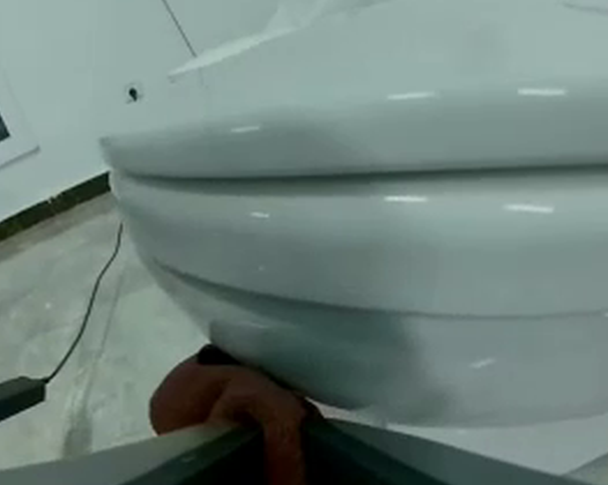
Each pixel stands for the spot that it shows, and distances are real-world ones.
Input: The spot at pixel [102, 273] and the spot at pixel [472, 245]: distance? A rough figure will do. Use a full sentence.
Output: The straight-line distance between the spot at pixel [102, 273] and the spot at pixel [472, 245] is 109 cm.
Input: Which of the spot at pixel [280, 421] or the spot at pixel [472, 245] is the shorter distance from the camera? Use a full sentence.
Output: In the depth comparison of the spot at pixel [280, 421] and the spot at pixel [472, 245], the closer one is the spot at pixel [472, 245].
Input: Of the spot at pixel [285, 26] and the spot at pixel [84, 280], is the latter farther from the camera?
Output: No
